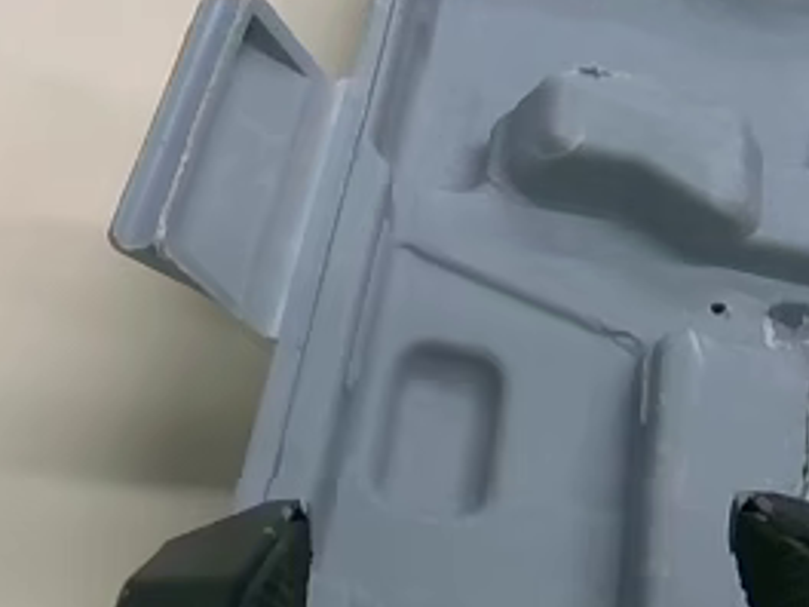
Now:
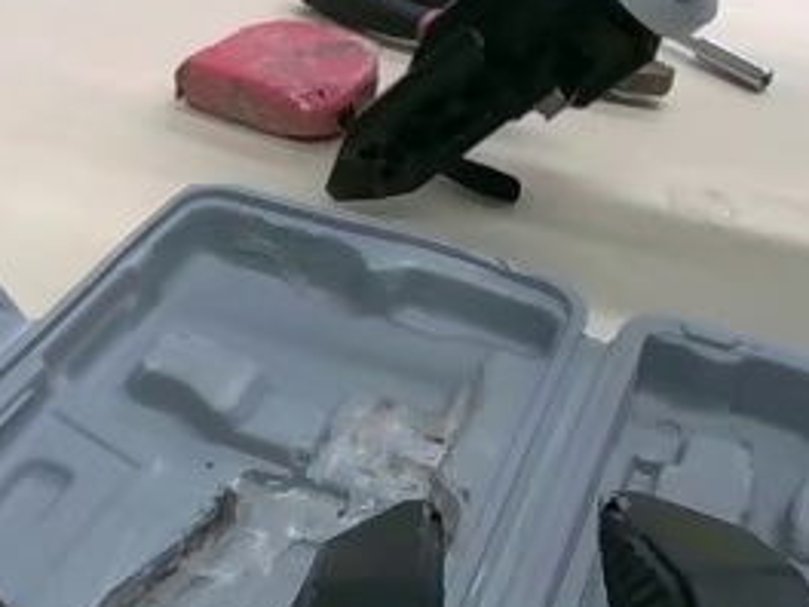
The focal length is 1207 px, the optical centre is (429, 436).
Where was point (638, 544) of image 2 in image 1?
on the gripper
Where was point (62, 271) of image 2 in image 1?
out of view
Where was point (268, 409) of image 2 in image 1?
[771, 190]
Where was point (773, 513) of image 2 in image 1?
out of view
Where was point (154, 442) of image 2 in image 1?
[612, 281]
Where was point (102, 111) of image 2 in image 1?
out of view
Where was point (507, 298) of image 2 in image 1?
out of view
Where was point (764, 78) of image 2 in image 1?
out of view
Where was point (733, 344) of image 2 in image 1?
out of view
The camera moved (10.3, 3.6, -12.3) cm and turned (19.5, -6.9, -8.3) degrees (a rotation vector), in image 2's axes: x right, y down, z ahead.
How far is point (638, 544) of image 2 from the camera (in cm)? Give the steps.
Same point in image 1: it moves with the camera, so can't triangulate
Estimated depth ≈ 8.5 cm
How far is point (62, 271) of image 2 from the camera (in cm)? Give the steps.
Same point in image 1: out of view, so can't triangulate
Estimated depth ≈ 33.6 cm
